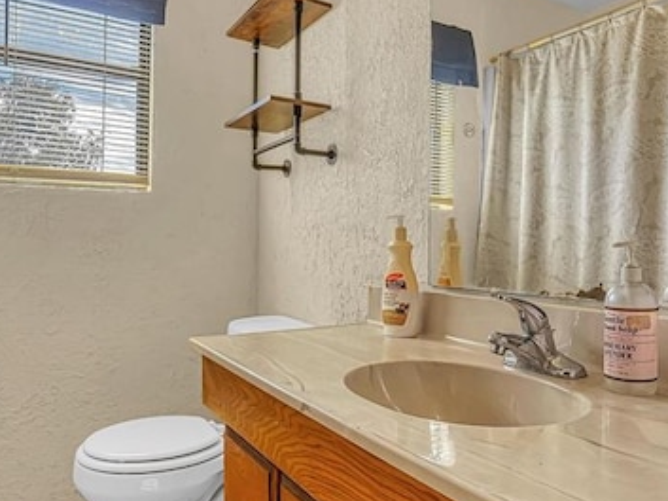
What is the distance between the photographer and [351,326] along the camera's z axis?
1386 millimetres

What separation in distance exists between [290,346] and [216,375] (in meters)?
0.18

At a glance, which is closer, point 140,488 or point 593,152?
point 593,152

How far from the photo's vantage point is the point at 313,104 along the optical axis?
171 cm

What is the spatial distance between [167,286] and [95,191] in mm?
434

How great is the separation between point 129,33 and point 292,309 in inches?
47.5

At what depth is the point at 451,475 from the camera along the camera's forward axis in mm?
514

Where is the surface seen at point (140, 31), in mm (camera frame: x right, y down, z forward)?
(-727, -839, 2079)

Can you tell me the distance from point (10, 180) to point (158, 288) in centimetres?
61

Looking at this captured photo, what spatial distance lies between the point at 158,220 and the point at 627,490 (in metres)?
1.91

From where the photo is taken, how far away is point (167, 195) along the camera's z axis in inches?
83.3

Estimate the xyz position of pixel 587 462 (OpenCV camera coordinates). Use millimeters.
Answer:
(258, 214, 535)

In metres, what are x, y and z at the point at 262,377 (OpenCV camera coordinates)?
(-0.11, 0.21, 0.89)

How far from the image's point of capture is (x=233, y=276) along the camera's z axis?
2.26 meters

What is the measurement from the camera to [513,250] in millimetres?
1121

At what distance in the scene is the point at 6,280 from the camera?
189cm

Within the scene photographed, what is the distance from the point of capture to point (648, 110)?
2.88 ft

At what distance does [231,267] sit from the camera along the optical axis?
2251 mm

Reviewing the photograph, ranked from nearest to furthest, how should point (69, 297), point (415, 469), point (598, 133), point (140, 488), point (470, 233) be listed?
point (415, 469) → point (598, 133) → point (470, 233) → point (140, 488) → point (69, 297)

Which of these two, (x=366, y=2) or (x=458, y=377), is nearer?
(x=458, y=377)

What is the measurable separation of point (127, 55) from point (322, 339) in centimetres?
146

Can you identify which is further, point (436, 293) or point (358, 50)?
point (358, 50)

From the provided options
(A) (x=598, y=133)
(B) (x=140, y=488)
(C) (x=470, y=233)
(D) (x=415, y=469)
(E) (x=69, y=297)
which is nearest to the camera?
(D) (x=415, y=469)
